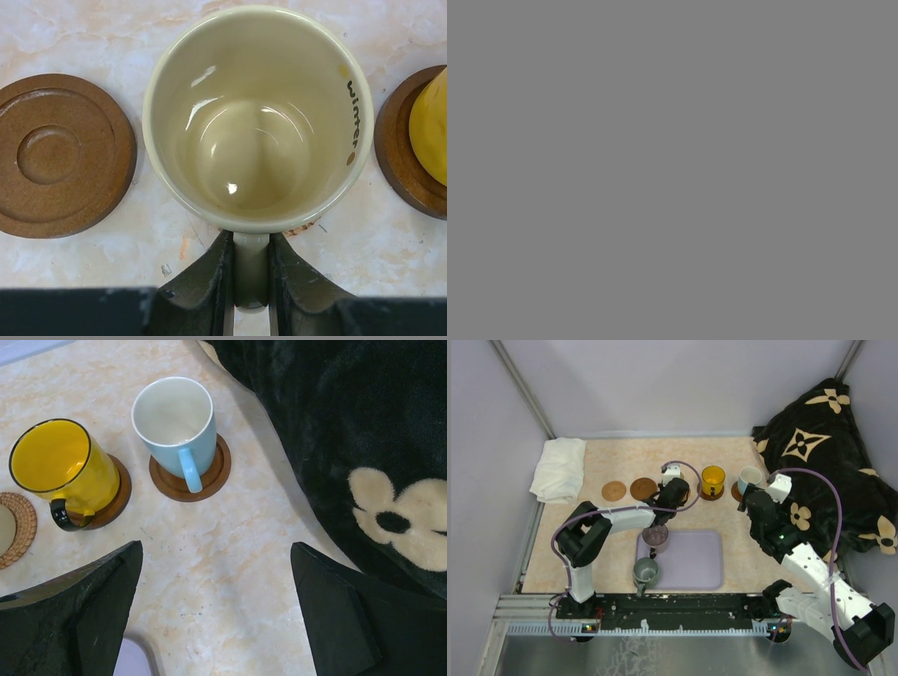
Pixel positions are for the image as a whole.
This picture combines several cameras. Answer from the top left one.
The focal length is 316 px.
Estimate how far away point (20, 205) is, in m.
0.196
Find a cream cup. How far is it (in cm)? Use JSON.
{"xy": [251, 122], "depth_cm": 14.1}
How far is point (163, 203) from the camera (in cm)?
20.7
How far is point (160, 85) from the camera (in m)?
0.106
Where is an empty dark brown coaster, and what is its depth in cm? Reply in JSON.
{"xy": [61, 153], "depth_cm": 20.5}
